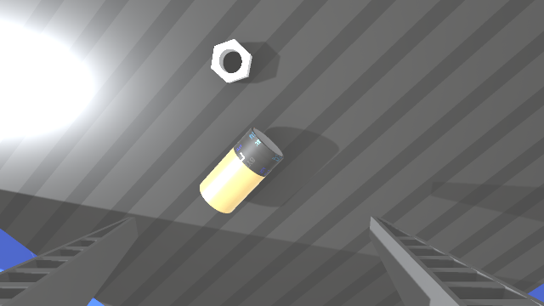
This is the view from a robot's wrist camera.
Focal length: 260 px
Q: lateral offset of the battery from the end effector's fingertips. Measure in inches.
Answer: left: 0.6 in
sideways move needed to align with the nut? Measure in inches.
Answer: left: 1.2 in
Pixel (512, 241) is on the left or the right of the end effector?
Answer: right
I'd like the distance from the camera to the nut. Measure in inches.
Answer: 7.2 in
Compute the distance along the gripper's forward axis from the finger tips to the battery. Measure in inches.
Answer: 2.8 in
